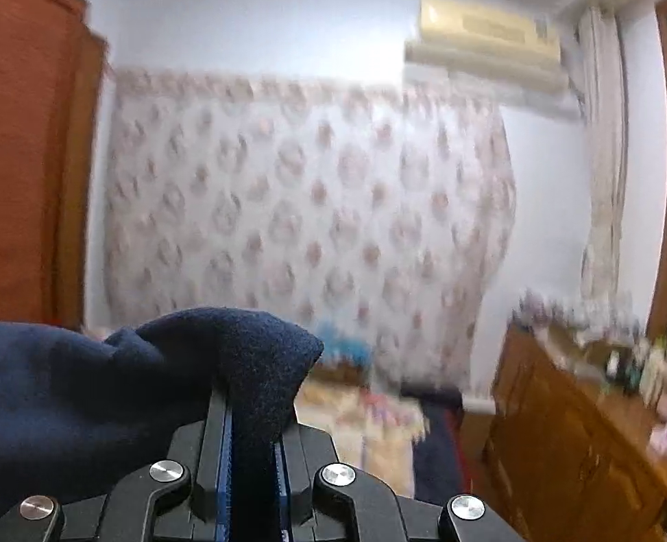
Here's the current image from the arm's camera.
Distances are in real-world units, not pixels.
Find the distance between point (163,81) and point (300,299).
150 centimeters.
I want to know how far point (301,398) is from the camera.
151 centimeters.
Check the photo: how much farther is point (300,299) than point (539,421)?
69 centimeters.
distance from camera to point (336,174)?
219 centimeters.
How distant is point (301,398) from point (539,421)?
106 centimeters.
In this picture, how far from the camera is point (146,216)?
228 centimeters.
